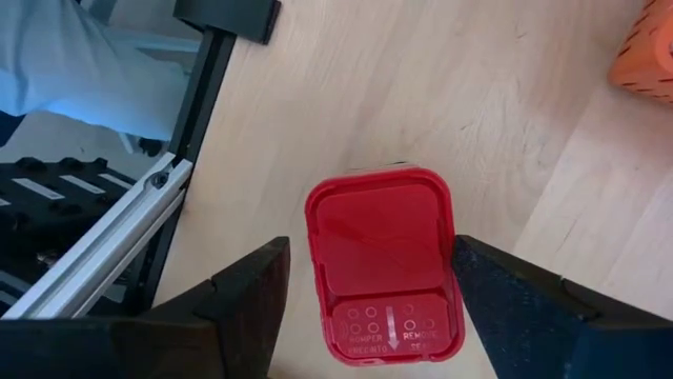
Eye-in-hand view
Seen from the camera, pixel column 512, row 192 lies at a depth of 0.174m.
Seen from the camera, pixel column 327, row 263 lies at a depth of 0.109m.
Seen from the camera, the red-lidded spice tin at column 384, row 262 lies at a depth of 0.105m.
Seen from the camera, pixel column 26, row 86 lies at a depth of 0.490m.
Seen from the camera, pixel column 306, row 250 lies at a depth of 0.197m.
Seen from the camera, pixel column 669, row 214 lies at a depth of 0.163m.
